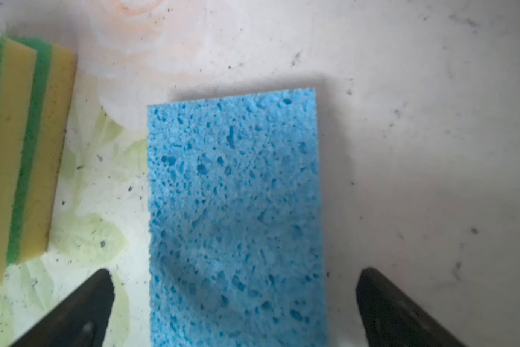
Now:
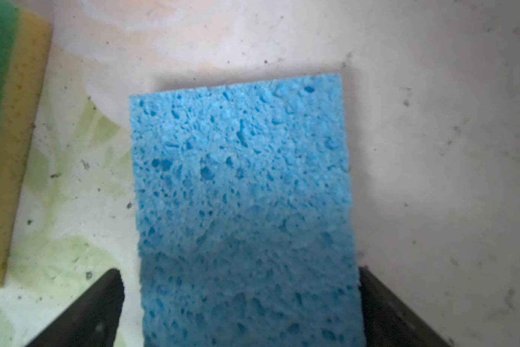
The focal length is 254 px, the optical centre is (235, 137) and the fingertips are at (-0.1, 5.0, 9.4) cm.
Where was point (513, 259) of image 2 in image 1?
[459, 233]
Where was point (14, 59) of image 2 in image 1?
[49, 82]
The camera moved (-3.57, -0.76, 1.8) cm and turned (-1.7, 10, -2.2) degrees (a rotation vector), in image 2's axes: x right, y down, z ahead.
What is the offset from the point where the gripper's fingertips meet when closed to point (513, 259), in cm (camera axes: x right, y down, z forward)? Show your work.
In image 1: (459, 233)
Lens distortion: small
Corrected for the turn = (459, 233) rotated by (1.7, -10, 2.2) degrees = (385, 220)
Shift in x = 385 - 513 = -128 px
Pixels from centre = 385 - 235 = 150 px
Depth = (focal length · move right - pixels from centre · move ahead) / shift = (254 · (-3.57) - 150 · 1.8) / (-128) = (-906.78 - 270) / (-128) = -1176.78 / (-128) = 9.2 cm
Right of the camera ≈ 10.2 cm
Down from the camera ≈ 4.1 cm
From the fingertips = (right, down, depth) - fingertips = (10.2, 4.1, 9.2) - (-0.1, 5.0, 9.4) = (10.3, -0.9, -0.2) cm
Between the fingers? no
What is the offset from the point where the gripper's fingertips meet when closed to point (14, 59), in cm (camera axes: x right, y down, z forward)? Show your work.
In image 1: (49, 82)
Lens distortion: small
Corrected for the turn = (49, 82) rotated by (1.7, -10, 2.2) degrees = (-29, 55)
Shift in x = -29 - 14 = -43 px
Pixels from centre = -29 - 235 = -264 px
Depth = (focal length · move right - pixels from centre · move ahead) / shift = (254 · (-3.57) - (-264) · 1.8) / (-43) = (-906.78 - (-475.2)) / (-43) = -431.58 / (-43) = 10.0 cm
Right of the camera ≈ -8.7 cm
Down from the camera ≈ -2.9 cm
From the fingertips = (right, down, depth) - fingertips = (-8.7, -2.9, 10.0) - (-0.1, 5.0, 9.4) = (-8.6, -7.9, 0.6) cm
Between the fingers? no
